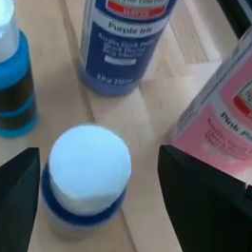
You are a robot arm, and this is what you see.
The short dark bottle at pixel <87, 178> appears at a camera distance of 10.0cm.
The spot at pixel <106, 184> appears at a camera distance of 10.1cm.
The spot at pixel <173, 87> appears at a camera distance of 23.9cm.
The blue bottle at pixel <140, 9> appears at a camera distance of 14.8cm.
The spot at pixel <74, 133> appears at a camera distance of 10.3cm.
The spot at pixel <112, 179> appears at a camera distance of 10.1cm.
